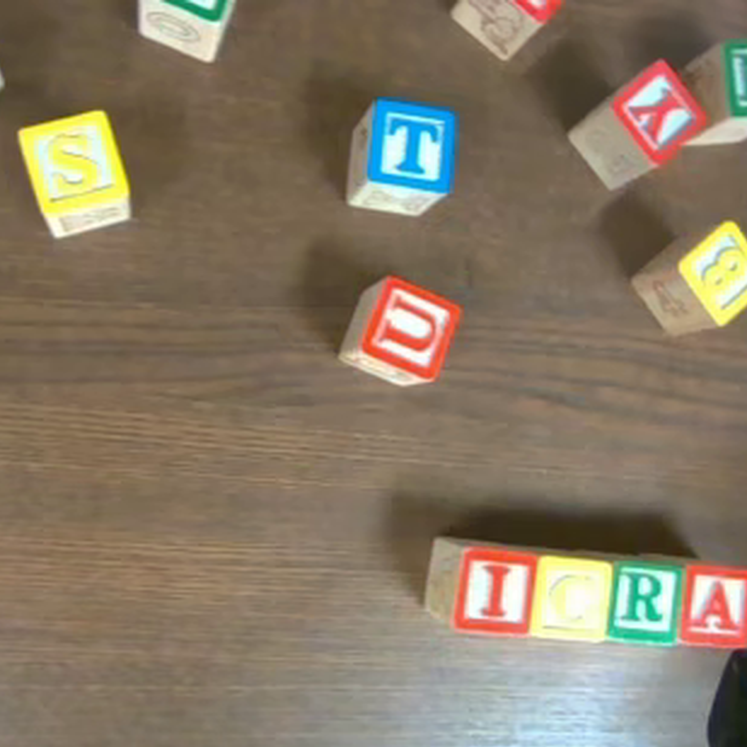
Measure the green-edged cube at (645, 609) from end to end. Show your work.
Actual span ≈ 3.1 cm
Edges: (641, 644), (651, 562)
Span in pixels = sqrt((651 - 641)^2 + (644 - 562)^2) = 83 px
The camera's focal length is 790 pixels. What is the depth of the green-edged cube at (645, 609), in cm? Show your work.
Depth = focal length * actual span / span in pixels = 790 * 3.1 / 83 = 29.5 cm
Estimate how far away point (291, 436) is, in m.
0.306
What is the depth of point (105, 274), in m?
0.295
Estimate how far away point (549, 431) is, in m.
0.323
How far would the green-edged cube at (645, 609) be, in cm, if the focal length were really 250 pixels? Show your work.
Depth = focal length * actual span / span in pixels = 250 * 3.1 / 83 = 9.3 cm
